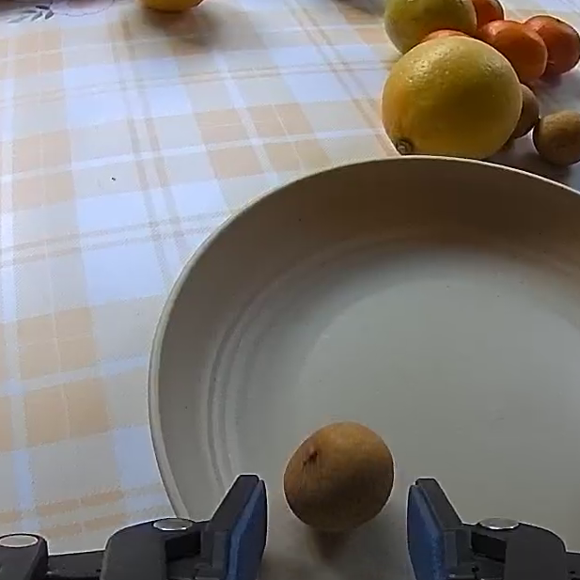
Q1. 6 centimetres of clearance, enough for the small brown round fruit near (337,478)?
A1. Yes.

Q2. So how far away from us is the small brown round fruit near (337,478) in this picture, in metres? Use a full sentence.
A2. Looking through the camera, the small brown round fruit near (337,478) is about 0.155 metres away.

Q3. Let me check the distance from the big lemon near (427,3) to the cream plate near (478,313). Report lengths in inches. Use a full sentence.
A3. The cream plate near (478,313) lies at a distance from the big lemon near (427,3) of about 7.1 inches.

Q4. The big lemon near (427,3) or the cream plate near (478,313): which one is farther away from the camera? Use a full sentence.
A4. Of the big lemon near (427,3) and the cream plate near (478,313), the one farther from the camera is the big lemon.

